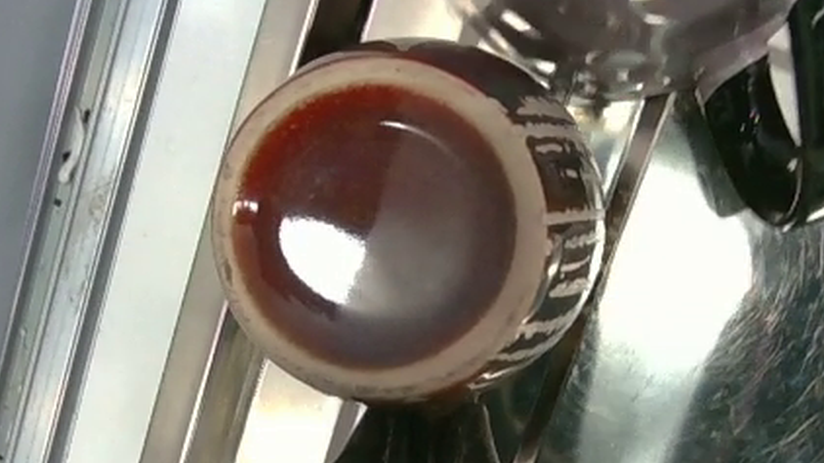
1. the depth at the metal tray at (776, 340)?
17.8 centimeters.
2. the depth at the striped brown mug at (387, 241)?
9.7 centimeters.
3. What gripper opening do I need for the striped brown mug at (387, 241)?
5.2 centimeters.
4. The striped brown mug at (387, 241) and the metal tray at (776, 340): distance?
11.6 centimeters.
